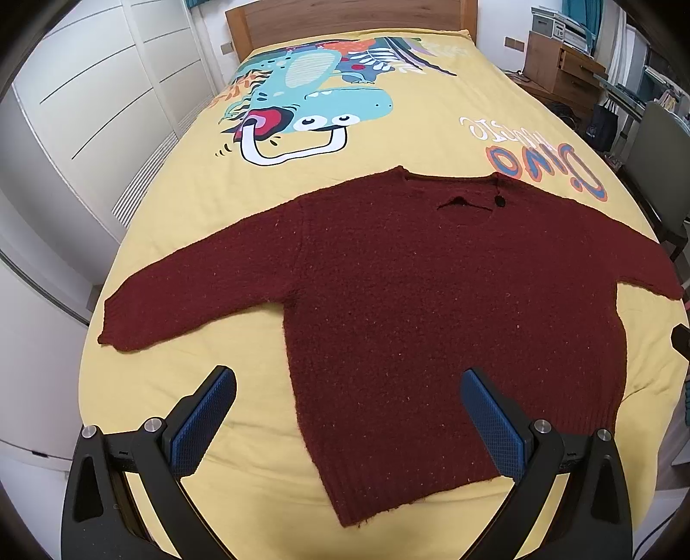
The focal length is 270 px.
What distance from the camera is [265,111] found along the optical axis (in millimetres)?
591

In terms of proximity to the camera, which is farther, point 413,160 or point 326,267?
point 413,160

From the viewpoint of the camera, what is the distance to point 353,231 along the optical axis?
0.346 metres

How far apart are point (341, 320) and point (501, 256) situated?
8.89 inches

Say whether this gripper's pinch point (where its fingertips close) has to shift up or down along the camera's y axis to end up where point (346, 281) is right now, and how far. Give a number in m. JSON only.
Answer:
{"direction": "up", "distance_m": 0.045}

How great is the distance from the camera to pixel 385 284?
309 mm

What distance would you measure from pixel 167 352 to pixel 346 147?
1.532 feet

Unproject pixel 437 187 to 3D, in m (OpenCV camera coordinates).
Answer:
(0.137, -0.156, 0.367)

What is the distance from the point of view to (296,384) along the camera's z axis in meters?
0.268

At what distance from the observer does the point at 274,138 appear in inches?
20.09

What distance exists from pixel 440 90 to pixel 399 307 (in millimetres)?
742

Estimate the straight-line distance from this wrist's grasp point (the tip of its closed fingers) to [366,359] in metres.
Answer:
0.150

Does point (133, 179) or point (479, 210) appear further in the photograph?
point (133, 179)

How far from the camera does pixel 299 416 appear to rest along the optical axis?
0.253m

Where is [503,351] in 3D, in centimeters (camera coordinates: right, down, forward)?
(17.3, 6.8, 25.4)

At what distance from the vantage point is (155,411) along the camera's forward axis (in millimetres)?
271

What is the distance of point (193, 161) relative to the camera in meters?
0.548

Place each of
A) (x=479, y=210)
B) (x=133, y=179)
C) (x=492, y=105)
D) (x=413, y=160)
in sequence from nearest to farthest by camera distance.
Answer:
(x=479, y=210)
(x=413, y=160)
(x=492, y=105)
(x=133, y=179)

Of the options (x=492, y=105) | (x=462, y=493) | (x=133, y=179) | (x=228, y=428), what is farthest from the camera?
(x=133, y=179)

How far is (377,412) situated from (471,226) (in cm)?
26.9

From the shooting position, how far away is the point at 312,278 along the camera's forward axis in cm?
32.0

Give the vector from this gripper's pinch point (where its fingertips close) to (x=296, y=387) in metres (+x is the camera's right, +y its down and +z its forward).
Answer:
(-0.055, 0.069, 0.136)

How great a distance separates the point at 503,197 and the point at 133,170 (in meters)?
1.253

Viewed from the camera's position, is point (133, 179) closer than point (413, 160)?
No

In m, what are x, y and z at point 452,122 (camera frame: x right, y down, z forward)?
(0.240, -0.385, 0.487)

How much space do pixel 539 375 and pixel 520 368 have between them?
1.14 inches

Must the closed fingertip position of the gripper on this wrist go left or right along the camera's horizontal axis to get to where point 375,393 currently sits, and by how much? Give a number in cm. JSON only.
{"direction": "right", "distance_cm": 2.9}
